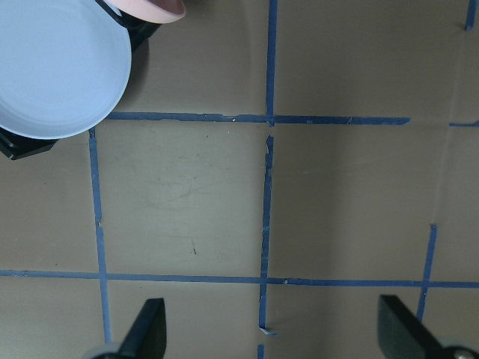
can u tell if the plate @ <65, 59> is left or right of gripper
It's left for the plate @ <65, 59>.
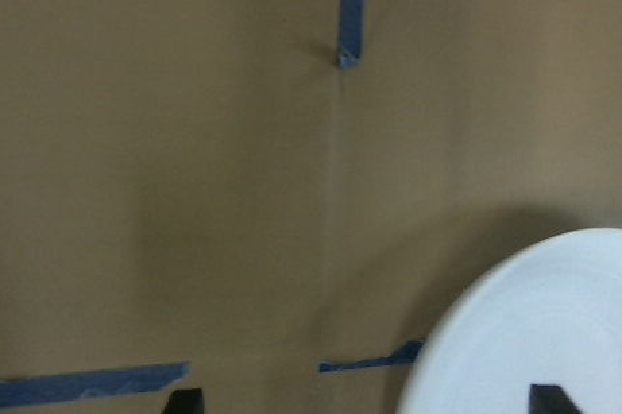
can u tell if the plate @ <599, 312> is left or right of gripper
It's right for the plate @ <599, 312>.
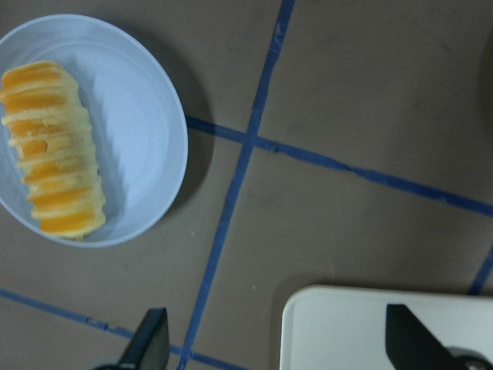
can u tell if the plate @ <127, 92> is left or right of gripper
It's left for the plate @ <127, 92>.
